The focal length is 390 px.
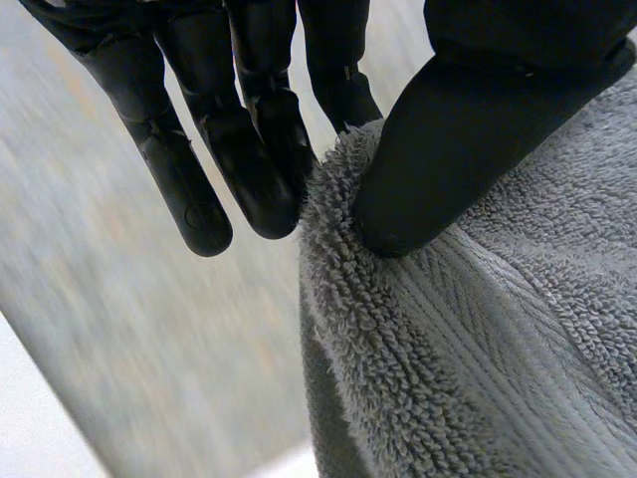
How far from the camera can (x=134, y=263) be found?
0.523 metres

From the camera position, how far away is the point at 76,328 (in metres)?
0.515

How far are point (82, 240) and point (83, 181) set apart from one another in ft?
0.253

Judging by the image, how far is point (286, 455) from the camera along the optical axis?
1.882 ft

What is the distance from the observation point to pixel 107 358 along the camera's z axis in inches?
20.64

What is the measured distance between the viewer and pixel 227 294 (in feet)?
1.793

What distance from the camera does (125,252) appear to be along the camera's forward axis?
520mm

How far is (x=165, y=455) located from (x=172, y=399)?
0.082 metres

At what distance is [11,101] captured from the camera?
1.605 ft

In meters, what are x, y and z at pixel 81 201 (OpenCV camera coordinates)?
(-0.313, -0.053, 0.509)

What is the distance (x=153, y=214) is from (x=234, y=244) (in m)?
0.114

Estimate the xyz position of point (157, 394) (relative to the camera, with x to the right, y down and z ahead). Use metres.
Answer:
(-0.225, 0.212, 0.539)

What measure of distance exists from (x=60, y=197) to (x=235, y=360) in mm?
319

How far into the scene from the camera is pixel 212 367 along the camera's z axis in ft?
1.803

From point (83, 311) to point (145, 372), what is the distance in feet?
0.385

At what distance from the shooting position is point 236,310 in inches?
21.66

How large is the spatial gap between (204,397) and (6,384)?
0.237 metres

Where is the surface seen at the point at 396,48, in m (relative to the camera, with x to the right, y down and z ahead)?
(0.113, -0.283, 0.567)
